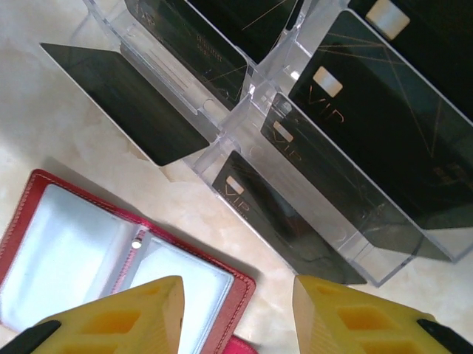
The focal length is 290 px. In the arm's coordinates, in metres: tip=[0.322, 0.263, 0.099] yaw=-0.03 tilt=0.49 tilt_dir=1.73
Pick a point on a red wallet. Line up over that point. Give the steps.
Red wallet: at (75, 250)
Spot straight below the gripper: (251, 241)
Offset right in the picture ≈ -0.115 m
Offset up in the picture ≈ -0.007 m
Picture right, in the arm's axes = (cos(yaw), sin(yaw)) = (cos(-0.03), sin(-0.03)) = (1.000, -0.030)
Picture up, in the arm's axes = (-sin(yaw), cos(yaw)) = (0.030, 1.000)
Move = offset right × picture right + offset up × picture up = -0.115 × (1.000, -0.030) + (-0.007) × (0.030, 1.000) = (-0.115, -0.004) m
Goal = tip + move = (0.322, 0.263) + (-0.115, -0.004) = (0.207, 0.259) m
Length of the move = √((-0.115)² + (-0.004)²) = 0.115 m
Lined up before moving (within 0.02 m)? 0.115 ≥ 0.02, so no
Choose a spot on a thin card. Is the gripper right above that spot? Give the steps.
Thin card: at (358, 91)
Spot straight below the gripper: (251, 241)
Offset right in the picture ≈ 0.042 m
Offset up in the picture ≈ 0.065 m
Picture right, in the arm's axes = (cos(yaw), sin(yaw)) = (cos(-0.03), sin(-0.03)) = (1.000, -0.030)
Picture up, in the arm's axes = (-sin(yaw), cos(yaw)) = (0.030, 1.000)
Move = offset right × picture right + offset up × picture up = 0.042 × (1.000, -0.030) + 0.065 × (0.030, 1.000) = (0.044, 0.064) m
Goal = tip + move = (0.322, 0.263) + (0.044, 0.064) = (0.366, 0.327) m
Length of the move = √(0.044² + 0.064²) = 0.078 m
Lined up (within 0.02 m)? 0.078 ≥ 0.02, so no
